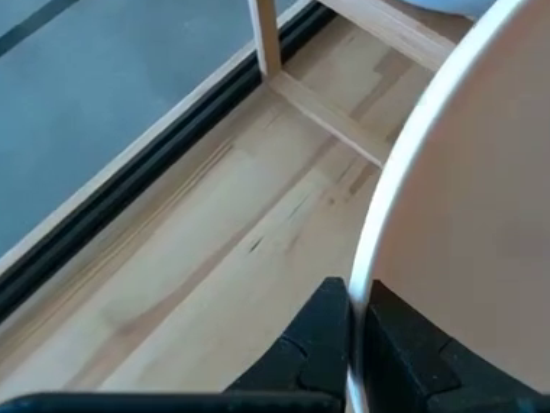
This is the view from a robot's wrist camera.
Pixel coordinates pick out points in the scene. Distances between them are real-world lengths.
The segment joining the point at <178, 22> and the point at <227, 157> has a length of 142.1 centimetres.
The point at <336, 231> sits 38.7 centimetres from the camera.
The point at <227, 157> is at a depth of 42.5 centimetres.
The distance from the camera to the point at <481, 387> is 5.8 centimetres.
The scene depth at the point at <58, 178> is 145.3 centimetres.
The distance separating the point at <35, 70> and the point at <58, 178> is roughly 43.8 centimetres.
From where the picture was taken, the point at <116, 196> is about 40.2 centimetres away.
